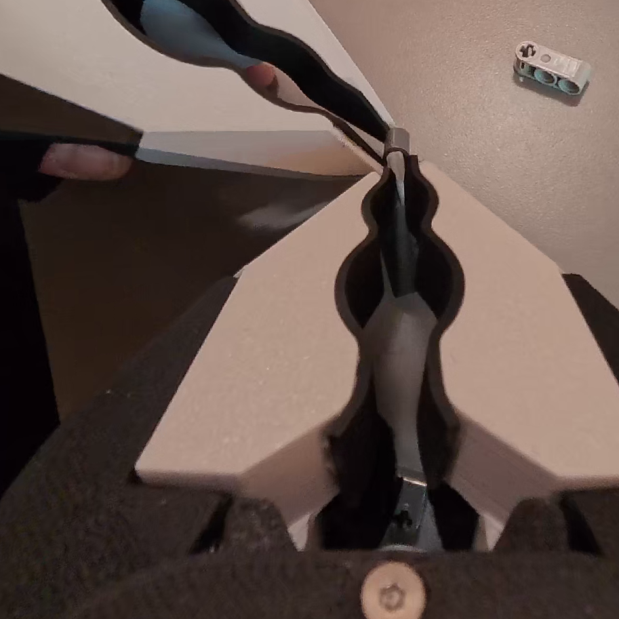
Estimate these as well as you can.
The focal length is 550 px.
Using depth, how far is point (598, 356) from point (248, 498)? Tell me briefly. It's about 5.0 centimeters.
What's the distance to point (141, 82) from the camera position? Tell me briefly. Estimated at 11.7 centimeters.
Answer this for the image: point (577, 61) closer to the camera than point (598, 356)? no
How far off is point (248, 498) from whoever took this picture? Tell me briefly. That's 6.7 centimeters.
